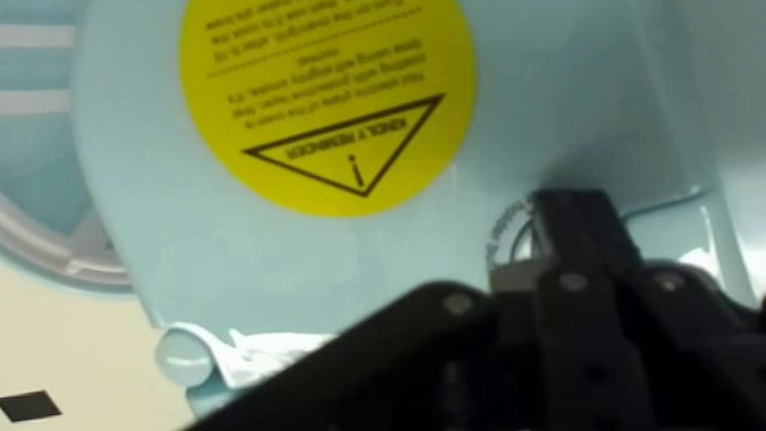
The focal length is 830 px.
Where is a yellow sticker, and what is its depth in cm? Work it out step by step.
Location: (326, 59)
Opposite edges: (179, 65), (473, 65)
Apparent size = 473 - 179 = 294 px
True size ~ 6.4 cm
Distance = focal length * true size / apparent size = 830 * 6.4 / 294 = 18.1 cm
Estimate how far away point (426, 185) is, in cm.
17.7
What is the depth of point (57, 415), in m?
0.496
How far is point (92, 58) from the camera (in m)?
0.185
